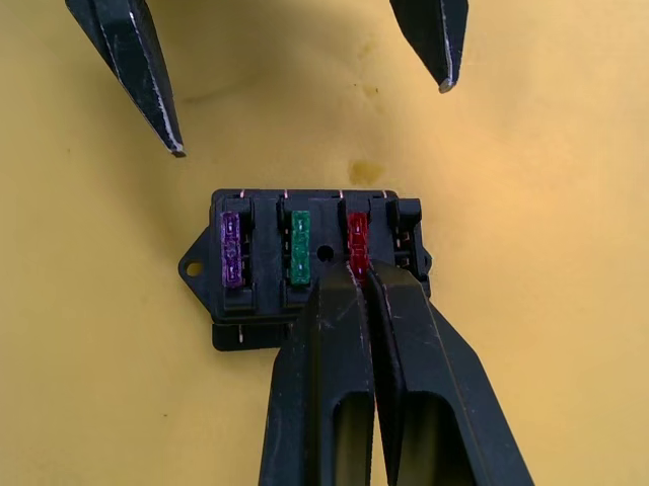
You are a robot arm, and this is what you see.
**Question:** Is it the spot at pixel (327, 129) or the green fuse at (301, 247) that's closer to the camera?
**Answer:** green fuse at (301, 247)

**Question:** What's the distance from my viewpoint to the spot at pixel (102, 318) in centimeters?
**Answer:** 12.5

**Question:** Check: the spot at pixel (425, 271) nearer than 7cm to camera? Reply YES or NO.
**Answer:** NO.

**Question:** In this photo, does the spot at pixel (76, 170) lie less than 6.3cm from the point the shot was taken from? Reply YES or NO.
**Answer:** NO.

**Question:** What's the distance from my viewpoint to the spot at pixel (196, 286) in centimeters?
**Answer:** 12.6

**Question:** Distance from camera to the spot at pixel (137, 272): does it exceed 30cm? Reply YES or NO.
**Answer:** NO.

